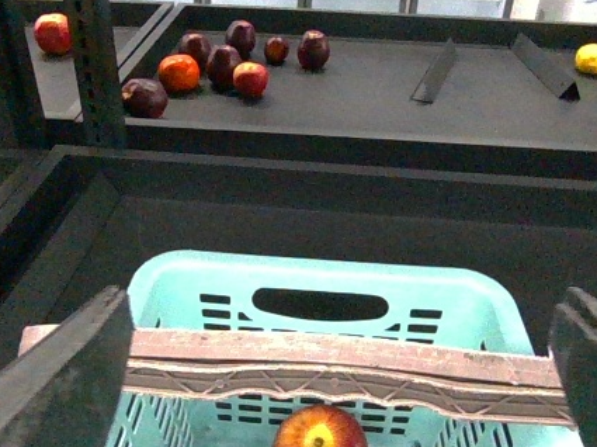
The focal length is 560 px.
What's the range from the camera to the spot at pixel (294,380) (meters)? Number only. 0.229
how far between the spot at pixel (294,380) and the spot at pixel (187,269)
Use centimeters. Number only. 23.4
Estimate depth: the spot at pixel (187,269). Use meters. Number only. 0.445
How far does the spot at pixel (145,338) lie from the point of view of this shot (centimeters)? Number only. 23.7
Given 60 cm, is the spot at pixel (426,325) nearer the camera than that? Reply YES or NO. YES.
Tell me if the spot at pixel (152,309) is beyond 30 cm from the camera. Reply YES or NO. YES.
